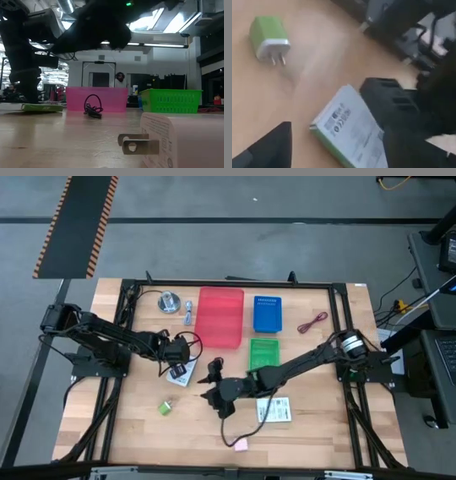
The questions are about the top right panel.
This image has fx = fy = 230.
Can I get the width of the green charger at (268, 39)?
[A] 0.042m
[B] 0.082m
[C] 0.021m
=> [A]
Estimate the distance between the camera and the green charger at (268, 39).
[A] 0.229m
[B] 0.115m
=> [A]
